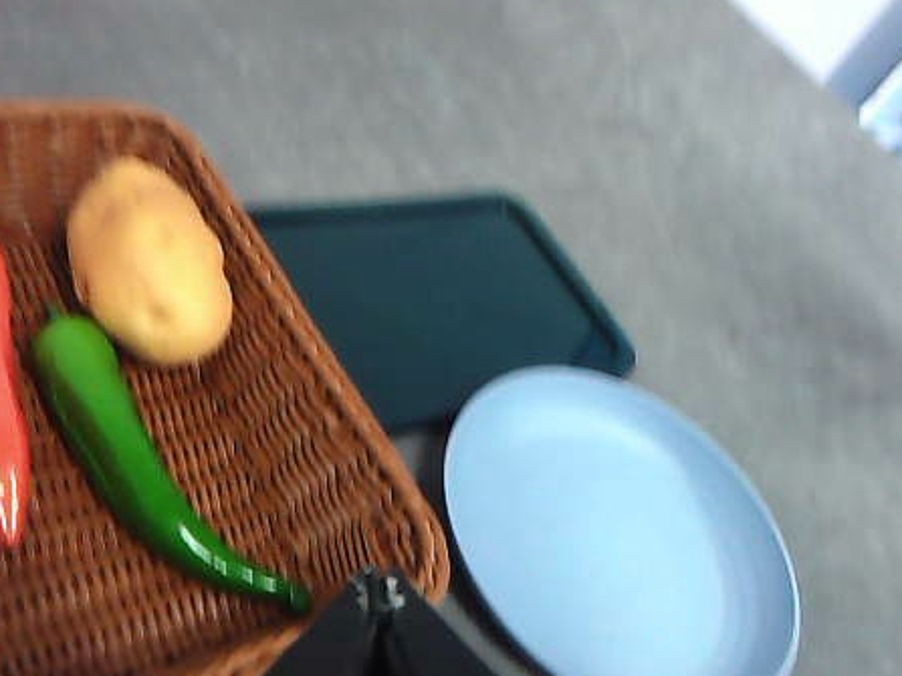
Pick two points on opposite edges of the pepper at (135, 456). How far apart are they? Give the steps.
Actual span ≈ 13.4 cm
Endpoints: (38, 335), (243, 592)
Span in the image = √((243 - 38)² + (592 - 335)²) = 329 px
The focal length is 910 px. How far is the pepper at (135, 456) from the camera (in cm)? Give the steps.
Depth = focal length × actual span / span in the image = 910 × 13.4 / 329 = 37.1 cm
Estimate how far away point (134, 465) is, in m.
0.353
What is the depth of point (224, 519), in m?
0.389
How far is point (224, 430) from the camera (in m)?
0.412
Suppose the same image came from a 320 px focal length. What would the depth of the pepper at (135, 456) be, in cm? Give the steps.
Depth = focal length × actual span / span in the image = 320 × 13.4 / 329 = 13.0 cm
